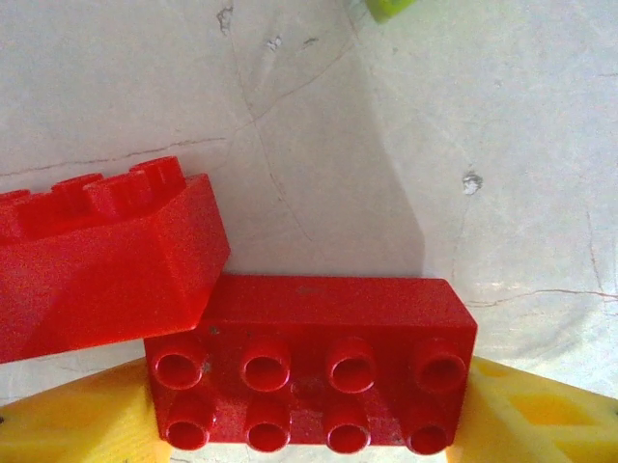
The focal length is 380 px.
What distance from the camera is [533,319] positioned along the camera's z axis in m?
0.094

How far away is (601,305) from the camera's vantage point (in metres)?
0.093

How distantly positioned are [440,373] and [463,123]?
51mm

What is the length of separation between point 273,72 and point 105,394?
0.070m

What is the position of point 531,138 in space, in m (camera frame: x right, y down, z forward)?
(0.048, -0.020, 0.079)

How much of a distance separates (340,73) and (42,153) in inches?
2.54

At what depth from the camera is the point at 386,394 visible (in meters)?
0.078

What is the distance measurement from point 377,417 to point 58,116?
91mm

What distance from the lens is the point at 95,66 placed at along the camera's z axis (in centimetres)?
7.4

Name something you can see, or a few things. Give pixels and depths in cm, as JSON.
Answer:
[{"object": "red lego", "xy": [319, 357], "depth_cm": 7.4}]

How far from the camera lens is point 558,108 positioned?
0.077 meters

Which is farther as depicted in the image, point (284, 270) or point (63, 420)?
point (284, 270)

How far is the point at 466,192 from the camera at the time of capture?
0.083 metres

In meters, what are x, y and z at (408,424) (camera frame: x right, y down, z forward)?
(0.022, 0.040, 0.078)

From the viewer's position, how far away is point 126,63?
73 mm

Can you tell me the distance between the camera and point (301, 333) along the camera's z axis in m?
0.072
